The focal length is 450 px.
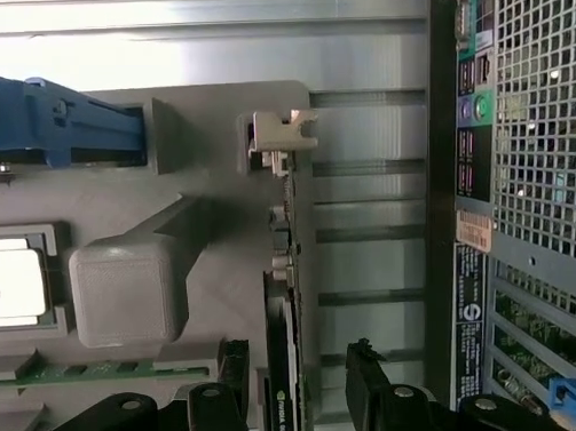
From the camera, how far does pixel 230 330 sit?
27.1 cm

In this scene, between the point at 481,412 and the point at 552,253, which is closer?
the point at 481,412

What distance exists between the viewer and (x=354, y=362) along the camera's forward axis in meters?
0.138

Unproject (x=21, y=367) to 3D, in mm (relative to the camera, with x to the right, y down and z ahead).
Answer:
(-150, 86, 248)

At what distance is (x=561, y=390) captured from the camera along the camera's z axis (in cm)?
16.0

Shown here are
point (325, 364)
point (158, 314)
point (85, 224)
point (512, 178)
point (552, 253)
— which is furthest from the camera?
point (325, 364)

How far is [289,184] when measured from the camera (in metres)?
0.184

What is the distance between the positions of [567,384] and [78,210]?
0.246m

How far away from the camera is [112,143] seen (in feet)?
0.584

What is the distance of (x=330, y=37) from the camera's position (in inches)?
10.03

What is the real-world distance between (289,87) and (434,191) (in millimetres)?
100

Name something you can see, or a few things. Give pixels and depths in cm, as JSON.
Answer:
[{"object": "gpu", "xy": [288, 314], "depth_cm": 19.2}]

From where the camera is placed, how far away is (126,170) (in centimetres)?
25.4

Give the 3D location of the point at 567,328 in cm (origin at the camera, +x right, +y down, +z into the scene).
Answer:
(10.5, 4.3, 16.9)

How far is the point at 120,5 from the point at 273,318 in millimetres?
190

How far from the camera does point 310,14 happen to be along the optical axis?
252 mm

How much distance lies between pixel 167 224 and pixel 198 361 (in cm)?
11.7

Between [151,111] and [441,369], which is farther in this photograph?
[441,369]
